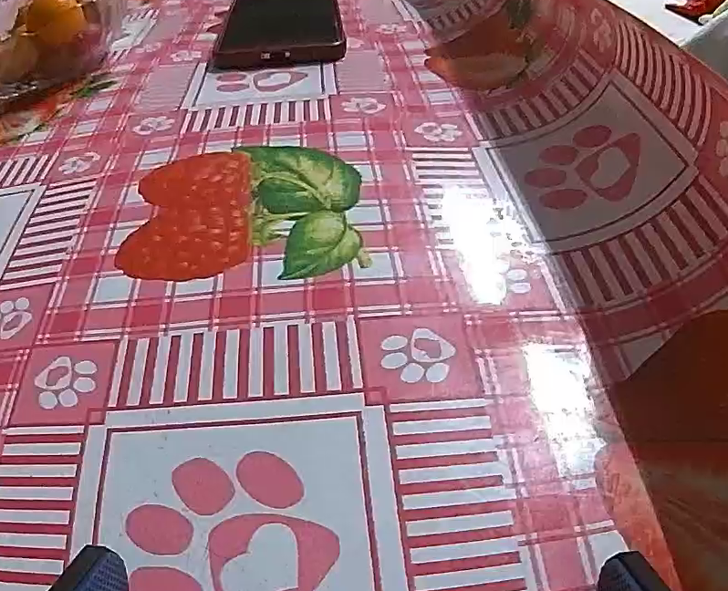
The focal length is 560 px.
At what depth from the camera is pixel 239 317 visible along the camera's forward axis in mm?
157

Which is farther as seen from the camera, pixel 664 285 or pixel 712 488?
pixel 664 285

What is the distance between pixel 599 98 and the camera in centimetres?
20.3

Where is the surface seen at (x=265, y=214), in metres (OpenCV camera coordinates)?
(-0.034, -0.028, 0.191)

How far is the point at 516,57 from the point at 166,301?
0.21 meters

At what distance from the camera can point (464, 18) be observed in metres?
0.33

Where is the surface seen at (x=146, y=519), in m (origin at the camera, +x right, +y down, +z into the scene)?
(-0.050, 0.049, 0.113)

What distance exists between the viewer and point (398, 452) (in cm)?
12.6

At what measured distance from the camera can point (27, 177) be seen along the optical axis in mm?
219

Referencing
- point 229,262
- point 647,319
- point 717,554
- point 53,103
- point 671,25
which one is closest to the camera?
point 717,554

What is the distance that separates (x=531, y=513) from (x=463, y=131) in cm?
17.0

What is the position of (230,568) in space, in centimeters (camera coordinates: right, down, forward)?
(-2.8, 5.7, 10.6)

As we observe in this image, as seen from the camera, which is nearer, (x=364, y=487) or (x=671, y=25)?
(x=364, y=487)

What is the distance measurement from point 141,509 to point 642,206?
0.563ft

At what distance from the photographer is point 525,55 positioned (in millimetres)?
259

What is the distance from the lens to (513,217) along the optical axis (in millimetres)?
191

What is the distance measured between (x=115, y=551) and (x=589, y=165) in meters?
0.19

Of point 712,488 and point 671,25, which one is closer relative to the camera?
point 712,488

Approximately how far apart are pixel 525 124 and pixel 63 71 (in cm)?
26.4

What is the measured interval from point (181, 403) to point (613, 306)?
0.408 ft

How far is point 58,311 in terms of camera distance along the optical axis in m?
0.16

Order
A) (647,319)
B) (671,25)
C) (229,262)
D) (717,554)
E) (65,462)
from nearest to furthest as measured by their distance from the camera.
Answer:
(717,554) < (65,462) < (647,319) < (229,262) < (671,25)

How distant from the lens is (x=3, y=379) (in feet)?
0.46
